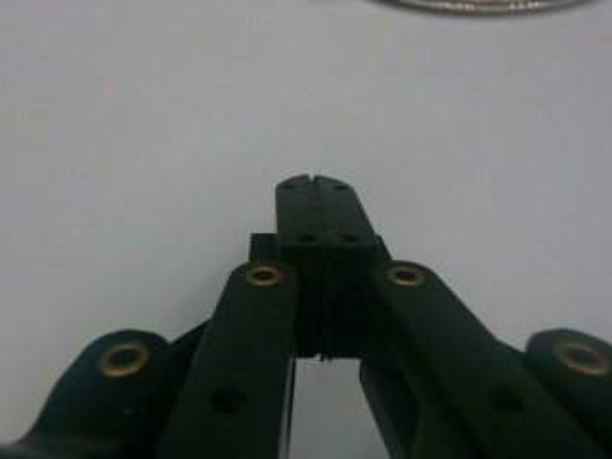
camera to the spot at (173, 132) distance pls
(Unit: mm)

170 mm

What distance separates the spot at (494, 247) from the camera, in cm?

14.4 cm

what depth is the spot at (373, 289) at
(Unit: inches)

2.8 in

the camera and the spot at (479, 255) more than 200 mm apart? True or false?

False

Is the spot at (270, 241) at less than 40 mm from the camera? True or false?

False

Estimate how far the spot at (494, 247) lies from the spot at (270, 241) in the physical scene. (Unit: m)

0.089 m

